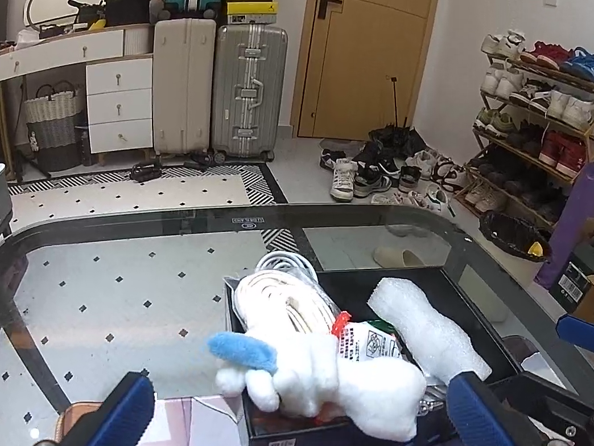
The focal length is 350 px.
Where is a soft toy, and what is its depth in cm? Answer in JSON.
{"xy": [292, 373], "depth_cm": 14.5}
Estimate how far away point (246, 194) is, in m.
1.463
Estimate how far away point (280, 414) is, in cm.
15.5
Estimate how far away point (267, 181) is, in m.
1.598
